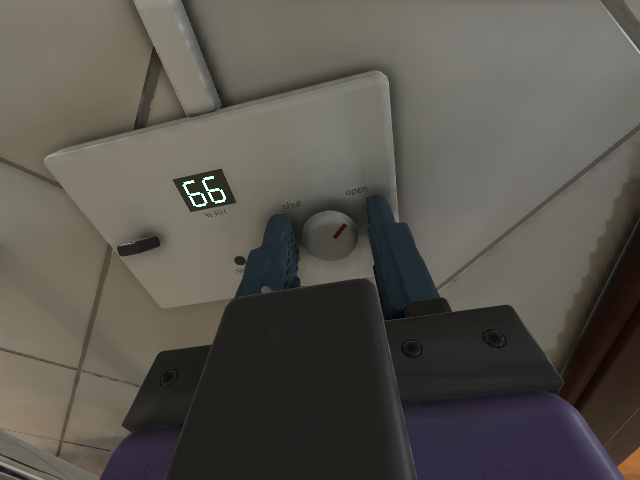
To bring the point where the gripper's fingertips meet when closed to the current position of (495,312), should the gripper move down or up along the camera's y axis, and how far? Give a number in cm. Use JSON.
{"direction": "down", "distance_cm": 2.5}

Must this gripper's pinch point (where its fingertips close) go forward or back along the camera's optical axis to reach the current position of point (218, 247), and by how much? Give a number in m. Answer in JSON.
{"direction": "forward", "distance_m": 0.019}

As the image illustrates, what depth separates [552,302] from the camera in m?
0.23

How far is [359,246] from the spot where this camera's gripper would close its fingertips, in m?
0.03

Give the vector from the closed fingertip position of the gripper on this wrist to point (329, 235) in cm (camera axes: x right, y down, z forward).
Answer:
(-0.1, 0.5, -1.3)

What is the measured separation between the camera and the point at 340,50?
0.441ft

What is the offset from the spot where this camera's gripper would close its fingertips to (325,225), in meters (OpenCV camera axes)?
(-0.003, 0.001, -0.016)

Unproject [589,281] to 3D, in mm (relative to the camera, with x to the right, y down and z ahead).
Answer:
(208, 32, 220)

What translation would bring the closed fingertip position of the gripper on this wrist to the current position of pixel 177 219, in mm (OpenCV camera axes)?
(-89, -4, 7)

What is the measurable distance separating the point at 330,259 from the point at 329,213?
0.088 ft

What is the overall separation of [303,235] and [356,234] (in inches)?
1.08

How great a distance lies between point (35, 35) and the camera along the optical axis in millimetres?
132

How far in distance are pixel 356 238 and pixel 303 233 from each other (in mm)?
28

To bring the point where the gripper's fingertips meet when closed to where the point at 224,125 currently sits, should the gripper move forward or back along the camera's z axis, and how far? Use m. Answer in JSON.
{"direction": "back", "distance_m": 0.024}

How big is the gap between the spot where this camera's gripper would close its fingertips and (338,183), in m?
0.02

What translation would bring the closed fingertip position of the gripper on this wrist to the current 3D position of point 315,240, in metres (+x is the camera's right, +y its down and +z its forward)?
(-0.008, 0.008, -0.011)

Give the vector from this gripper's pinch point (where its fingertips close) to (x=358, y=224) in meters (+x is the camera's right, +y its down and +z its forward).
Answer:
(0.017, -0.001, 0.008)

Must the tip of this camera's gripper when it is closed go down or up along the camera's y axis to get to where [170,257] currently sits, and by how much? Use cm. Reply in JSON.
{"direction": "down", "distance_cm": 1.9}

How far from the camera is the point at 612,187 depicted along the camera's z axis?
174 mm

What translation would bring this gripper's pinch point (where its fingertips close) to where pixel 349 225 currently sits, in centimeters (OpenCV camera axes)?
(0.9, 0.0, -1.5)
